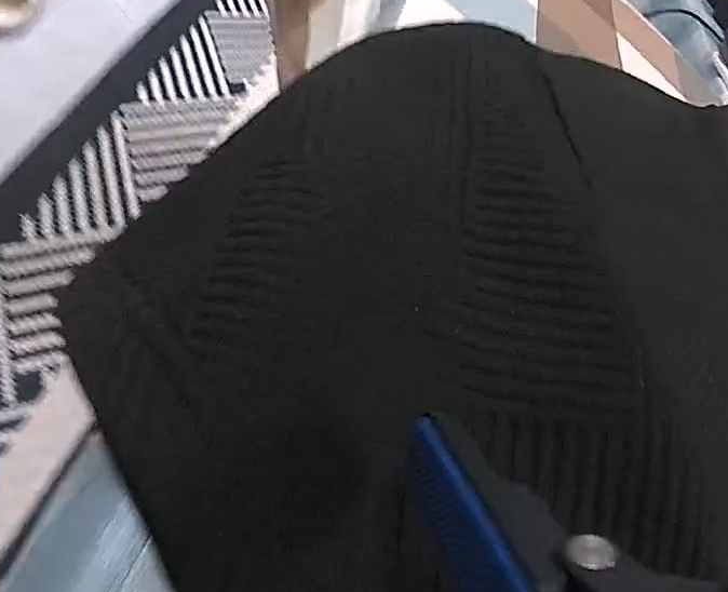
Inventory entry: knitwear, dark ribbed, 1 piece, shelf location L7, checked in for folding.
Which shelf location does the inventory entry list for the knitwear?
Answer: The entry lists shelf location L7.
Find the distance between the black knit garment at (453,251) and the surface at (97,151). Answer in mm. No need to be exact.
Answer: 609 millimetres
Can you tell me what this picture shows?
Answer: A gripper with a blue pad reaches over a large piece of dark ribbed fabric, with patterned textiles lying around it.
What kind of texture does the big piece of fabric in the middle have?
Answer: It has ribbed, raised lines running in different directions.
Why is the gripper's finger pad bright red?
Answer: It's blue, not red.
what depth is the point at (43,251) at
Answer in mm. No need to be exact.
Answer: 589 millimetres
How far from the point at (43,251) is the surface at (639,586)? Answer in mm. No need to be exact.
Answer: 626 millimetres
